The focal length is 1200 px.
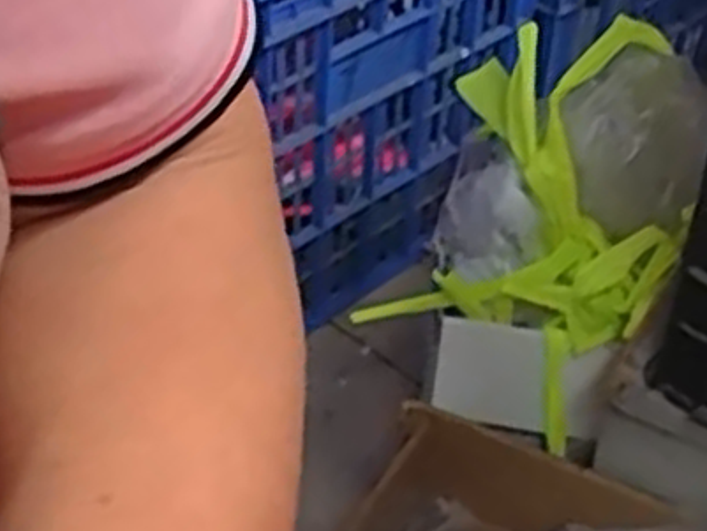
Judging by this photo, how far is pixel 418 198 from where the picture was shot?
151.8cm

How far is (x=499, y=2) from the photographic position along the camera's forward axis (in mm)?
1429

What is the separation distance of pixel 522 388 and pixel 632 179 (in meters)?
0.204

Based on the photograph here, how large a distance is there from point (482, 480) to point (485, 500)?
2.0 cm

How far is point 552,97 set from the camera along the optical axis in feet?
3.499

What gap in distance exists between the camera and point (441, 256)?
108.1cm

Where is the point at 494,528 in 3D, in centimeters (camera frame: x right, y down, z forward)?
(11.5, 21.4, 96.4)

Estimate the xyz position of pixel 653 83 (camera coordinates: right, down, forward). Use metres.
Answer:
(0.263, -0.159, 1.042)

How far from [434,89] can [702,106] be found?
0.491m

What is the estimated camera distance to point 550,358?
3.254 ft

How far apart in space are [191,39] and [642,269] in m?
0.751

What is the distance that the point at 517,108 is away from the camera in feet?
3.456

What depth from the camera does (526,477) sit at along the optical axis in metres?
0.917

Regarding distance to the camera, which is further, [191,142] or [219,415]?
[191,142]

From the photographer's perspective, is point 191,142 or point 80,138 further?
point 191,142

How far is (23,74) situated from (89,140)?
2.6 cm

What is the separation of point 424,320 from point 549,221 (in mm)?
137

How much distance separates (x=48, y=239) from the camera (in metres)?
0.276

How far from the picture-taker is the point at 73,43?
0.247 metres

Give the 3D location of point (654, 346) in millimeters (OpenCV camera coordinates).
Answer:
(205, 55, 800)
